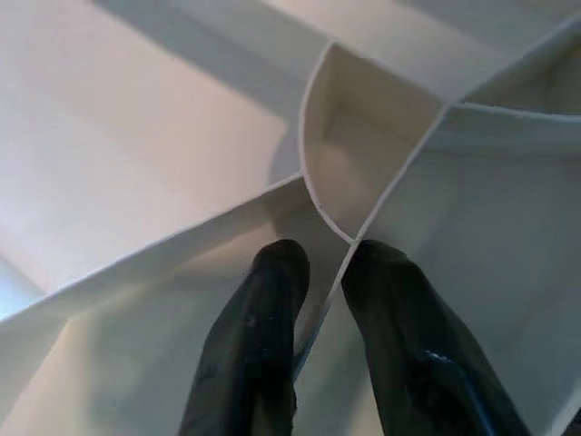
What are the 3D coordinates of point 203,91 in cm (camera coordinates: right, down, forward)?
(-3.4, -4.7, 13.8)

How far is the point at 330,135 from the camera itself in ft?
0.37

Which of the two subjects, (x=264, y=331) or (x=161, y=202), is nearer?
(x=264, y=331)

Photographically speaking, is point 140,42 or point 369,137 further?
point 140,42

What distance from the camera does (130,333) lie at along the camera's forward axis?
0.11m

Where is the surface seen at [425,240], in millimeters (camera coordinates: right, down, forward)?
(36, 6, 100)

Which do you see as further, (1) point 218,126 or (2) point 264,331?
(1) point 218,126

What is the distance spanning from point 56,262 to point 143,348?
0.136 ft

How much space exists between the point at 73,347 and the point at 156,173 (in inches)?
2.52

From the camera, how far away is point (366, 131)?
10.7 centimetres

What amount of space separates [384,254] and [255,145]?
62 millimetres

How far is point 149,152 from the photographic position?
5.28 inches

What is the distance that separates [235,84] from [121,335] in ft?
0.31

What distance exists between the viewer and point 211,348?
6.7cm

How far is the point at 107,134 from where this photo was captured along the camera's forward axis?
0.14 metres

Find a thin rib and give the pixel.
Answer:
(363,222)

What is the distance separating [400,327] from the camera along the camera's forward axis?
0.07 metres

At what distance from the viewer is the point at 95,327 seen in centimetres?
11.9
